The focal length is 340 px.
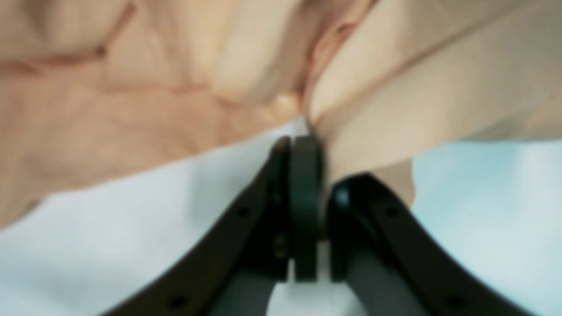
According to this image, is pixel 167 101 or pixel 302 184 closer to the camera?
pixel 302 184

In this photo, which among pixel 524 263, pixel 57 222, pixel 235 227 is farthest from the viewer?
pixel 57 222

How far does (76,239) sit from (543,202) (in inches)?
8.32

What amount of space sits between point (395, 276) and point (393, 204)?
0.076 ft

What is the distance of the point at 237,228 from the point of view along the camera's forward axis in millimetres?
79

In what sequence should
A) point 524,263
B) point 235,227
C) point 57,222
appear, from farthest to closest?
point 57,222 → point 524,263 → point 235,227

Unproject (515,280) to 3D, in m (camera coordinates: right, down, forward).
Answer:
(0.094, 0.049, 0.126)

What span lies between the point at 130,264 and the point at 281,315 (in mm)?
76

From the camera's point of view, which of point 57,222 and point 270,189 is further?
point 57,222

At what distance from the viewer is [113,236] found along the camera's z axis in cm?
17.1

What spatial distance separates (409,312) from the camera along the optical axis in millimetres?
60

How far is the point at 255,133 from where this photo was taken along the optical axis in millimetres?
142

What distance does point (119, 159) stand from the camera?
152 mm

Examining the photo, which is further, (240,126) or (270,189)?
(240,126)

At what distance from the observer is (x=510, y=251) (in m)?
0.128

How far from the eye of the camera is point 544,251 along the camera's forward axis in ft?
0.411

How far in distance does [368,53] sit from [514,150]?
3.07 inches

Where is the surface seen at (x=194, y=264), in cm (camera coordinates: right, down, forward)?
(-1.6, 2.1, 6.8)

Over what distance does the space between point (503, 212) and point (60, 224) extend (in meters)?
0.203

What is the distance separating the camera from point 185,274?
2.56 inches

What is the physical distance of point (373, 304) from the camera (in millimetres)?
80

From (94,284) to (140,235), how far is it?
0.034 m

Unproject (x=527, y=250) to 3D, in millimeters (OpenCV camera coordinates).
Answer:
(100, 37, 127)
